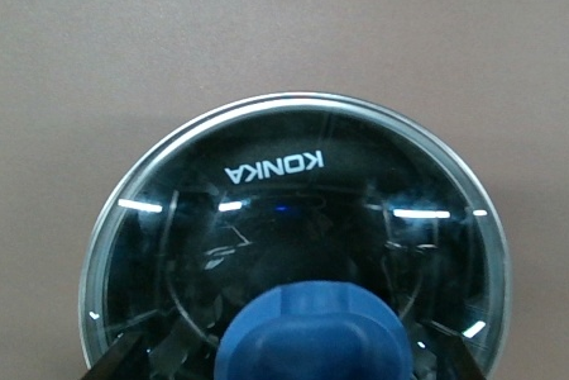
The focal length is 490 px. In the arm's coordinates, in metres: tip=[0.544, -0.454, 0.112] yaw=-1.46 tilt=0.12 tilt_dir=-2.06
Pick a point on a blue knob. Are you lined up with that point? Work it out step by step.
Blue knob: pixel (311, 370)
Going straight down, the gripper lands at: (294, 345)
Gap right in the image ≈ 0.005 m
Gap up in the image ≈ -0.005 m
Image right, in the arm's axes = (cos(yaw), sin(yaw)) = (cos(-1.46), sin(-1.46)) = (0.111, -0.994)
Image up, in the arm's axes = (-sin(yaw), cos(yaw)) = (0.994, 0.111)
Move = gap right × image right + gap up × image up = 0.005 × (0.111, -0.994) + (-0.005) × (0.994, 0.111) = (-0.004, -0.006) m
Goal = tip + move = (0.544, -0.454) + (-0.004, -0.006) = (0.540, -0.460) m
Distance to move = √((-0.004)² + (-0.006)²) = 0.007 m
Lined up (within 0.02 m)? 0.007 < 0.02, so yes
